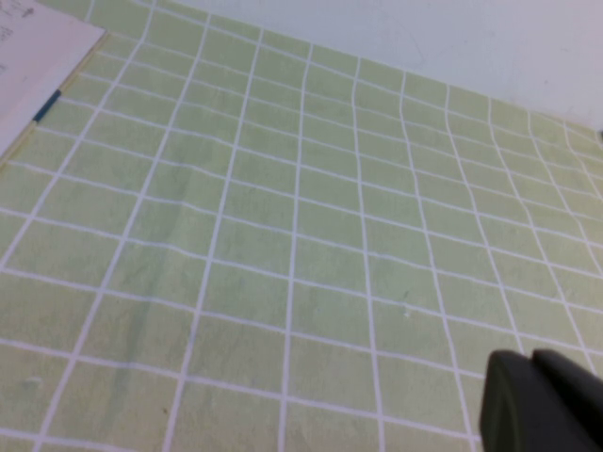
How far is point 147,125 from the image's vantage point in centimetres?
39.9

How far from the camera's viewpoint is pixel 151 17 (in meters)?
0.501

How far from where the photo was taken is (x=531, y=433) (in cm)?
8.5

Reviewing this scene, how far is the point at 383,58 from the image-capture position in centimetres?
56.9

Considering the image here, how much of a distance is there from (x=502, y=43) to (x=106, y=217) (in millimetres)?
427

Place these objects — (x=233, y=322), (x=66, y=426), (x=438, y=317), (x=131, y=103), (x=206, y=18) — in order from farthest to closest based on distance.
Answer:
1. (x=206, y=18)
2. (x=131, y=103)
3. (x=438, y=317)
4. (x=233, y=322)
5. (x=66, y=426)

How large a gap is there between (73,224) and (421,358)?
0.206 metres

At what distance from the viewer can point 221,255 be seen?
1.083 ft

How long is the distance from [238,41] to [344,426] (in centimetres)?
37.2

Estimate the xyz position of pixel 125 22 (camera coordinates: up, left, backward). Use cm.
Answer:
(18.3, 14.7, -48.7)

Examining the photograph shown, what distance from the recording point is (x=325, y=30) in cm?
54.6

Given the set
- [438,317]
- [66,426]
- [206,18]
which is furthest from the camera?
[206,18]

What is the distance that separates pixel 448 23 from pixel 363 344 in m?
0.362

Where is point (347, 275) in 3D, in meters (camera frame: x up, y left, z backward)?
(-0.023, -0.029, -0.353)

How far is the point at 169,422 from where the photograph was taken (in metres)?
0.248

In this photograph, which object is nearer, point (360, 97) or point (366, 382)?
point (366, 382)

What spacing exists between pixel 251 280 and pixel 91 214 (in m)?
0.096

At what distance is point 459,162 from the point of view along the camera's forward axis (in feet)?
1.652

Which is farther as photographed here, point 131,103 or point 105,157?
point 131,103

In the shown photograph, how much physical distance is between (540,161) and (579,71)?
0.115m

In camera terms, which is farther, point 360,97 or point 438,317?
point 360,97

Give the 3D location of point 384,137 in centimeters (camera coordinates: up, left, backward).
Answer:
(8.7, -7.4, -49.4)

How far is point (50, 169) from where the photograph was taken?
33.7 cm
